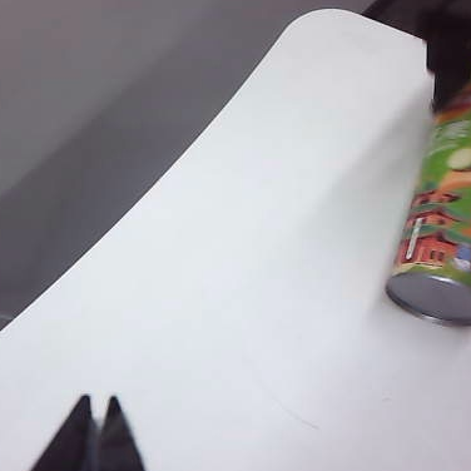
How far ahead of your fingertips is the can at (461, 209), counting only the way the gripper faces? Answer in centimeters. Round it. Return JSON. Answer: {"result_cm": 28}
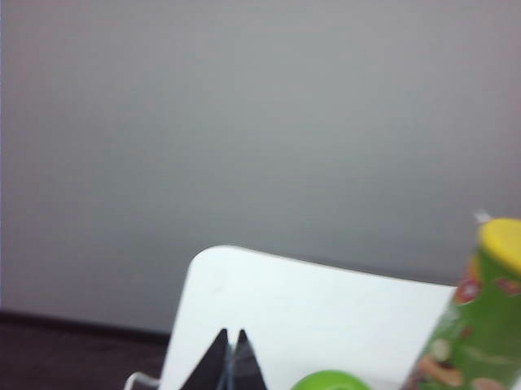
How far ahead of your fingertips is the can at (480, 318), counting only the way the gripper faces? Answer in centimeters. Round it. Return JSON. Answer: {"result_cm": 12}
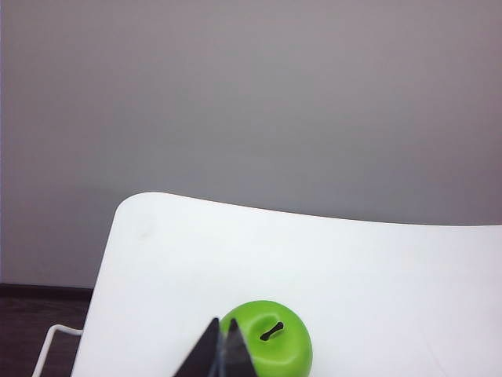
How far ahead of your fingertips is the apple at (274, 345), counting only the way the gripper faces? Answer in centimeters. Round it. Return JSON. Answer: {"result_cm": 11}
